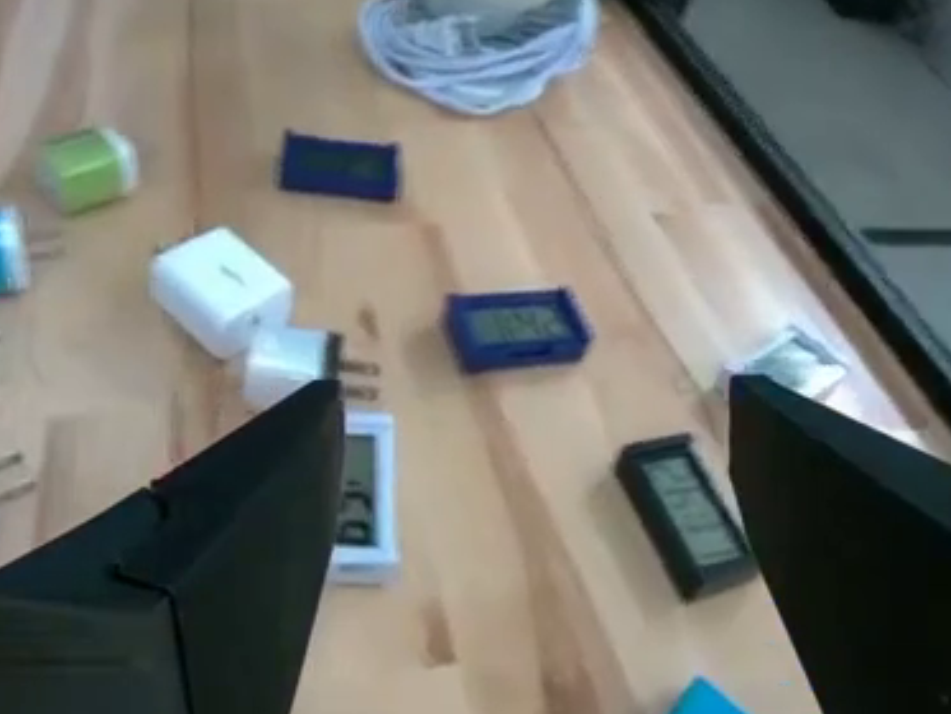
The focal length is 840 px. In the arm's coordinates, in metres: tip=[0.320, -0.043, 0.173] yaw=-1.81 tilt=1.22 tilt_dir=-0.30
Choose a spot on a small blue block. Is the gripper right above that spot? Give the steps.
Small blue block: pixel (702, 699)
Spot straight below the gripper: below the image
Error right in the image ~ 0.094 m
Error up in the image ~ 0.044 m
Image right, in the arm's axes = (cos(yaw), sin(yaw)) = (cos(-1.81), sin(-1.81)) = (-0.237, -0.972)
Image up, in the arm's axes = (-sin(yaw), cos(yaw)) = (0.972, -0.237)
Move = error right * image right + error up * image up = 0.094 * (-0.237, -0.972) + 0.044 * (0.972, -0.237) = (0.020, -0.102) m
New position = tip + move = (0.320, -0.043) + (0.020, -0.102) = (0.340, -0.145) m
Length of the move = sqrt(0.020**2 + (-0.102)**2) = 0.104 m
Lined up (within 0.02 m)? 0.104 >= 0.02, so no
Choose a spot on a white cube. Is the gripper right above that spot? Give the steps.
White cube: pixel (220, 289)
Spot straight below the gripper: below the image
Error right in the image ~ -0.088 m
Error up in the image ~ 0.178 m
Image right, in the arm's axes = (cos(yaw), sin(yaw)) = (cos(-1.81), sin(-1.81)) = (-0.237, -0.972)
Image up, in the arm's axes = (-sin(yaw), cos(yaw)) = (0.972, -0.237)
Move = error right * image right + error up * image up = -0.088 * (-0.237, -0.972) + 0.178 * (0.972, -0.237) = (0.194, 0.043) m
New position = tip + move = (0.320, -0.043) + (0.194, 0.043) = (0.514, 0.000) m
Length of the move = sqrt(0.194**2 + 0.043**2) = 0.199 m
Lined up (within 0.02 m)? 0.199 >= 0.02, so no
